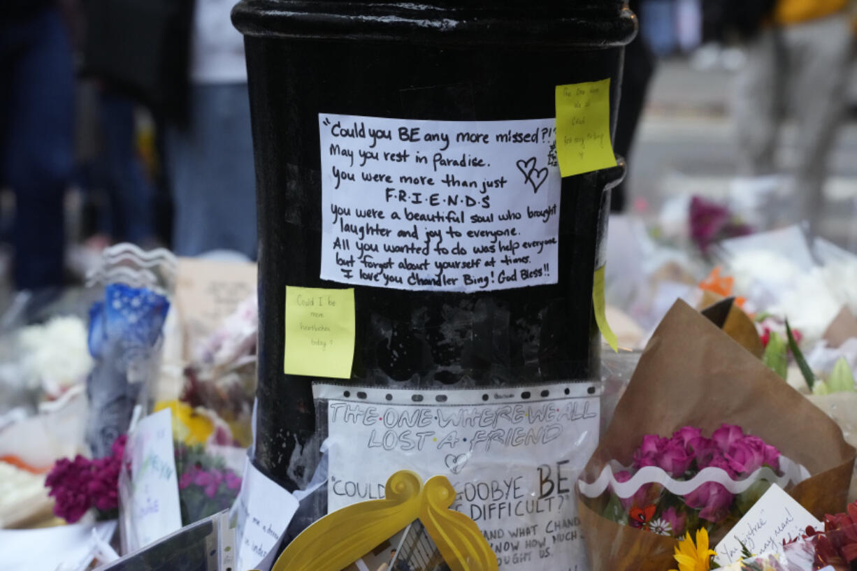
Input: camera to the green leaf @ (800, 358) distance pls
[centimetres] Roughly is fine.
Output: about 137 cm
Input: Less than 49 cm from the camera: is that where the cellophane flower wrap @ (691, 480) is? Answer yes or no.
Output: no
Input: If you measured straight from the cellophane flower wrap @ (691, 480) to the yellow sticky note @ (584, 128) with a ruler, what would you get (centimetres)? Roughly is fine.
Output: about 31 cm
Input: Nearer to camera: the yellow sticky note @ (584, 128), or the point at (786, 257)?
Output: the yellow sticky note @ (584, 128)
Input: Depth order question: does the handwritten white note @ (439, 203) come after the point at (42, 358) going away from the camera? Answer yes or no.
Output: no
